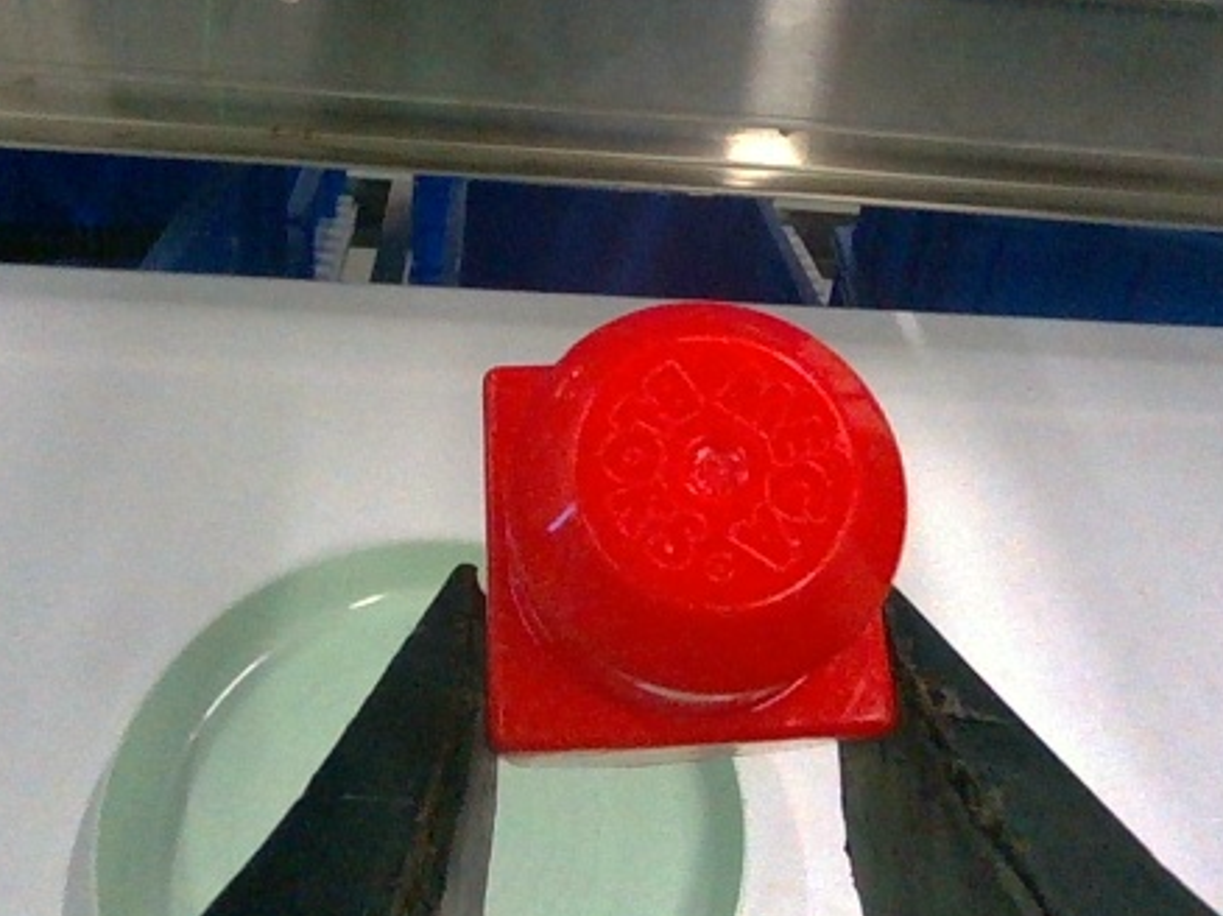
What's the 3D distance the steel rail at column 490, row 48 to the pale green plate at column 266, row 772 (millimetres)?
roughly 263 mm
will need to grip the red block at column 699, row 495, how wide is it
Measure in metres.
Around 0.032 m across.
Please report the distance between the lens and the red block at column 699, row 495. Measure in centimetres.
7.4 cm.
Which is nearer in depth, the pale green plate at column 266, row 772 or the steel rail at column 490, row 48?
I'd say the pale green plate.
